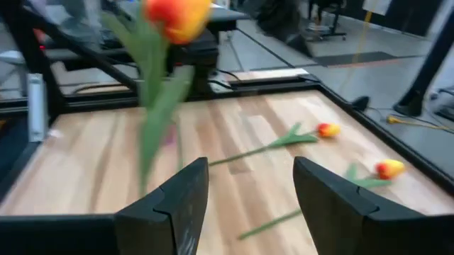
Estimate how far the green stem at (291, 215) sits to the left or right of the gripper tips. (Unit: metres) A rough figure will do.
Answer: 0.08 to the right
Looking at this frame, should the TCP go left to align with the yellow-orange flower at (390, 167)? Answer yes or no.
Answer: No
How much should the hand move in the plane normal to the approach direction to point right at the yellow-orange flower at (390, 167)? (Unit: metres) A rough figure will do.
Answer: 0.27 to the right, 0.15 down
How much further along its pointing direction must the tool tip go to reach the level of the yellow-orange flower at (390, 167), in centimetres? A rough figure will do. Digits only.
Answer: 26
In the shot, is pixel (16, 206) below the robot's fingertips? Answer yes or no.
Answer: Yes
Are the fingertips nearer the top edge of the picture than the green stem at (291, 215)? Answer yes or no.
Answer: Yes
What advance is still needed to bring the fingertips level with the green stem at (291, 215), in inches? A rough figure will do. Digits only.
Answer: 7
